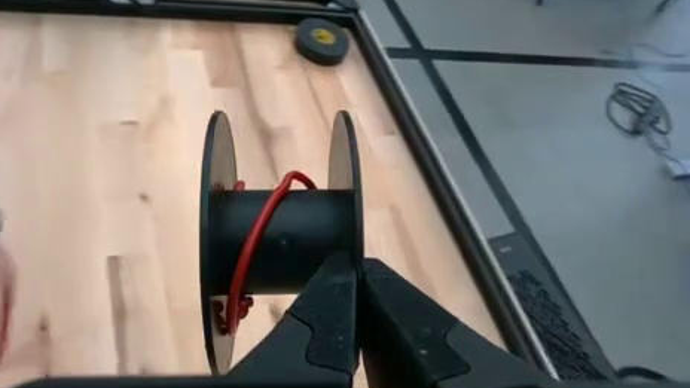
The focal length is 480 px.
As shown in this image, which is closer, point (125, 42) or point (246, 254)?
point (246, 254)

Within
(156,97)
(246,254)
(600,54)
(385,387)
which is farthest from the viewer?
(600,54)

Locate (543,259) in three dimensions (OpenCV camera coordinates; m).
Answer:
(0.670, 0.222, 1.684)

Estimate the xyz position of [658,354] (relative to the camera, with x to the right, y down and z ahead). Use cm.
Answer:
(100.7, 51.8, 161.8)

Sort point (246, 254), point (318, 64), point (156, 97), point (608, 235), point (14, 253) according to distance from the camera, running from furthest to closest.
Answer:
1. point (608, 235)
2. point (318, 64)
3. point (156, 97)
4. point (14, 253)
5. point (246, 254)

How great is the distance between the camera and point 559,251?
1735mm

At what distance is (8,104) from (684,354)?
1982 millimetres

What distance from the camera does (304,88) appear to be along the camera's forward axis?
0.614 m

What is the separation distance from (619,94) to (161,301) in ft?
8.690

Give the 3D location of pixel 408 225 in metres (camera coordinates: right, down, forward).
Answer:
(0.069, 0.035, 0.544)

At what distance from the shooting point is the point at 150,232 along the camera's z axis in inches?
17.07

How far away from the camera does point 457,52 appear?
2.245 metres

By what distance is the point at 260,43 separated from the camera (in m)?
0.635

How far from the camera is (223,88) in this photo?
22.29 inches

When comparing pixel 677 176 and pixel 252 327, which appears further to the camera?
pixel 677 176

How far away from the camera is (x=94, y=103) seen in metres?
0.491

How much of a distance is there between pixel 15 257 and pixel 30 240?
19 mm

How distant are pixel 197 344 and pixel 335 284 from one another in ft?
1.136

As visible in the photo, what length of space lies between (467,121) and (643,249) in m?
0.812

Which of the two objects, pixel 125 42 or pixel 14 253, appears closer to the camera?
pixel 14 253

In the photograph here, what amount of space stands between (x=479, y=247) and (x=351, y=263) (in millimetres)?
463

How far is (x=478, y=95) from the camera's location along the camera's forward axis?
2.104 metres

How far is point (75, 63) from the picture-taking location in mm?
512
